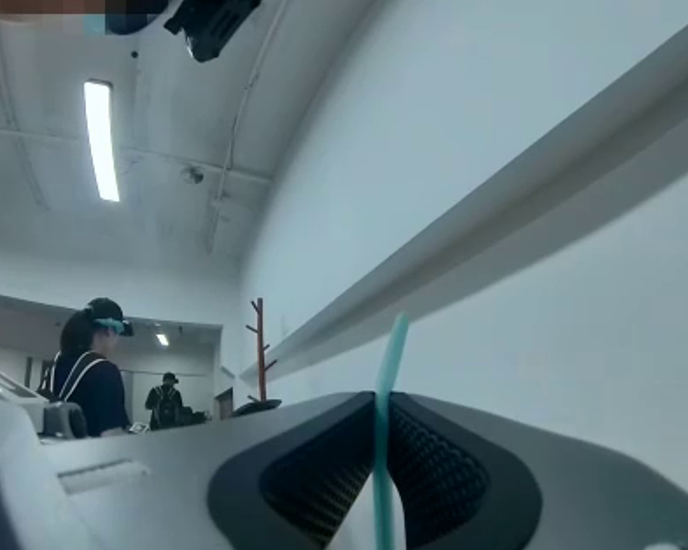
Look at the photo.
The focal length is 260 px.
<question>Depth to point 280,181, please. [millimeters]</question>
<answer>about 2150 mm</answer>
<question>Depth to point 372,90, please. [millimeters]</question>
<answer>about 971 mm</answer>
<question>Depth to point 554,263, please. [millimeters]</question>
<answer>about 456 mm</answer>
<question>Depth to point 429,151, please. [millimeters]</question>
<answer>about 625 mm</answer>
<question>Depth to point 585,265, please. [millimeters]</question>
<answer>about 396 mm</answer>
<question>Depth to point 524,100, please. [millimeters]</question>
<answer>about 387 mm</answer>
